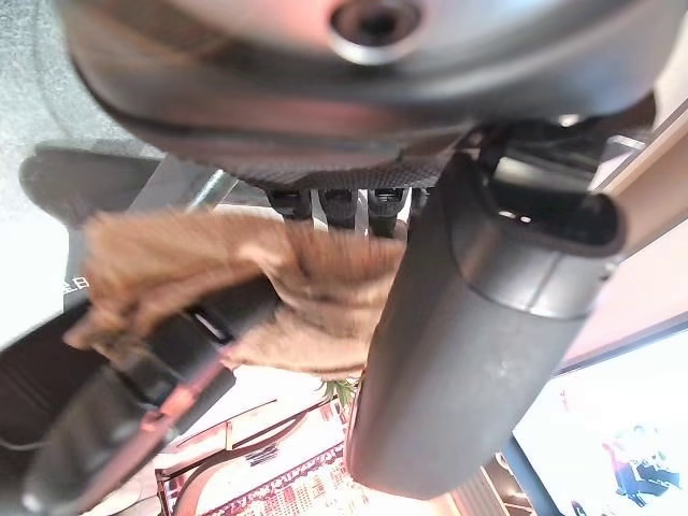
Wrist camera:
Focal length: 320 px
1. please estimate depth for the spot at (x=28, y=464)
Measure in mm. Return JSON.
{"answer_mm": 144}
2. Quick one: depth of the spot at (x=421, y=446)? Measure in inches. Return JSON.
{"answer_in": 3.4}
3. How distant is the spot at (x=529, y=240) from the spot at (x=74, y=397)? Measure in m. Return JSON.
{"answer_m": 0.212}
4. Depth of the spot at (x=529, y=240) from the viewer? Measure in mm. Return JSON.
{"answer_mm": 54}
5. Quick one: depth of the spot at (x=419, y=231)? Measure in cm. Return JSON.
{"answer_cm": 7.3}
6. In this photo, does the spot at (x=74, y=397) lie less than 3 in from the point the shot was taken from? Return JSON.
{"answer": false}
